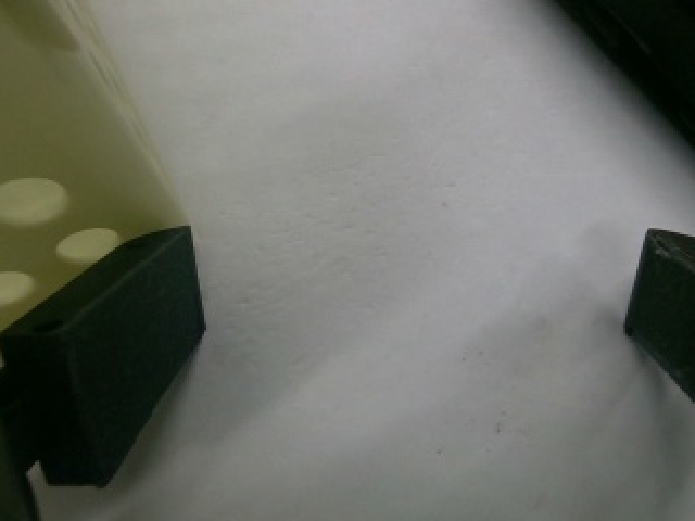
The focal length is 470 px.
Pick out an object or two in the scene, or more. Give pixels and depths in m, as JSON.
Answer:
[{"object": "bare mat", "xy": [392, 163], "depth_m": 0.114}]

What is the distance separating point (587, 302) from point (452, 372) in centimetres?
3.4

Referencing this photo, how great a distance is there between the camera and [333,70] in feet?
0.420

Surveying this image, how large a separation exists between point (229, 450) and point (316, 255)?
4.2cm

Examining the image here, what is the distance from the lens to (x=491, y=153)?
0.376ft

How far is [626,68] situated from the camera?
0.412 feet

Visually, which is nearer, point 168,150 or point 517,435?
point 517,435

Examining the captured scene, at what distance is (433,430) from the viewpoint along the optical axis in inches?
3.46

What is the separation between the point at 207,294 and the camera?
0.102 meters

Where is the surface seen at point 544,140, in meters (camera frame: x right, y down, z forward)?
(0.050, -0.031, 0.116)

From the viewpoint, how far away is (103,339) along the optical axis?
0.212 feet

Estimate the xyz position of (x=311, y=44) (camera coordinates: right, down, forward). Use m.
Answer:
(-0.010, -0.060, 0.132)

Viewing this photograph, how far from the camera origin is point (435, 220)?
0.107 metres

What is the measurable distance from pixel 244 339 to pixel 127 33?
9.7 centimetres

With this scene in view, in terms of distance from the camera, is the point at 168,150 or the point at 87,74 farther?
the point at 168,150

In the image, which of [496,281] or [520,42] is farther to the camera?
[520,42]

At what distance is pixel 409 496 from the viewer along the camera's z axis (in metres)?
0.084

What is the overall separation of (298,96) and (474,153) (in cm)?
4.8
